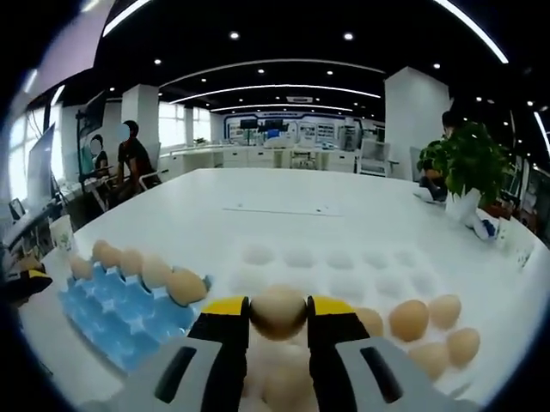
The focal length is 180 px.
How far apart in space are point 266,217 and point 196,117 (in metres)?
6.236

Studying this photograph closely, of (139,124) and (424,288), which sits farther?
(139,124)

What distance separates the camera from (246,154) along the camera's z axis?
2560mm

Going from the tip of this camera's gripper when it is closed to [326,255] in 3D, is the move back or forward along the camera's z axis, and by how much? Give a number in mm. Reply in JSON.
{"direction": "forward", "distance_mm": 100}

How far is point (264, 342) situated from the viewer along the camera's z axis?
0.370ft

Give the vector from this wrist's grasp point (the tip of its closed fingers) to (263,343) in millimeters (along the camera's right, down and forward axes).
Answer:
(-22, 44, -16)

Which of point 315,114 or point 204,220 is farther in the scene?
point 315,114

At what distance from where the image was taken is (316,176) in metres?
0.806

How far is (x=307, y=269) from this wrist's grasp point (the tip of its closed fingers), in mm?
80

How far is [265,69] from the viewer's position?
3452mm

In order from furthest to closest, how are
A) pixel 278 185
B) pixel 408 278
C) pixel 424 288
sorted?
pixel 278 185 > pixel 408 278 > pixel 424 288

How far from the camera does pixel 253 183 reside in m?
0.685

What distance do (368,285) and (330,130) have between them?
6.150 meters

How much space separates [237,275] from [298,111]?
6.115m

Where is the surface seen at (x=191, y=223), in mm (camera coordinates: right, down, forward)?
(-193, 24, 373)

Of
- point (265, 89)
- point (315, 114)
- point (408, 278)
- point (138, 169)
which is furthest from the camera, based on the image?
point (315, 114)

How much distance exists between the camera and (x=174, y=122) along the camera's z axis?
4625mm

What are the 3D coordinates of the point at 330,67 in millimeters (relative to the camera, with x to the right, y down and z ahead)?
(1214, -3364, 3053)

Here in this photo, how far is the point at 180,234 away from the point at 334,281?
0.296 m

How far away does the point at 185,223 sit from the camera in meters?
0.370

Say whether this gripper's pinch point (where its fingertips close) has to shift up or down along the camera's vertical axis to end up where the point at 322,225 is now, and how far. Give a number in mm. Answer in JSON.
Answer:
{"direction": "up", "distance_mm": 29}

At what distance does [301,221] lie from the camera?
38.9 centimetres

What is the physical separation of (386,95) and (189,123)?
5762 mm

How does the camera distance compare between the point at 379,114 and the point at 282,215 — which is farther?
the point at 379,114

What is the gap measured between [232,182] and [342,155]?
2.184 metres

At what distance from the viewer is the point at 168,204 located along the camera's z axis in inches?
18.87

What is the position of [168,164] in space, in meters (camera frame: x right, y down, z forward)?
(-1.978, -0.878, 2.764)
